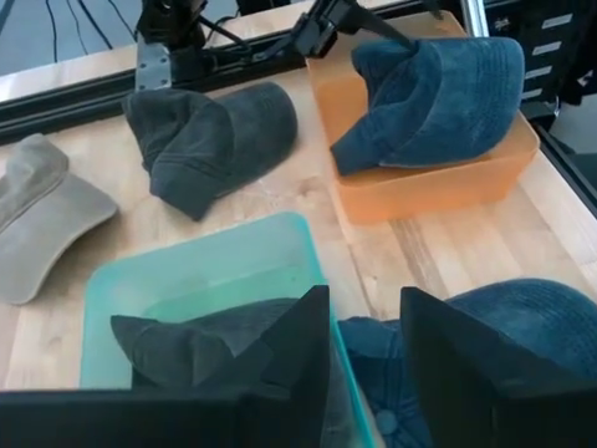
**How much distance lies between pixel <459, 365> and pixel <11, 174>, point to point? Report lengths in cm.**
They're about 52.6 cm apart.

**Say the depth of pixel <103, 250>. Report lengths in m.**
It's 0.439 m away.

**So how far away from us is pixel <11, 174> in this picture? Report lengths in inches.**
About 18.1 in.

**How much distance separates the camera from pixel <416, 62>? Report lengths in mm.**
That's 384 mm.

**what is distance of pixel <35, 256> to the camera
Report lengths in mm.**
Roughly 397 mm.

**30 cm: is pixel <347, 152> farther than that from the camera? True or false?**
True

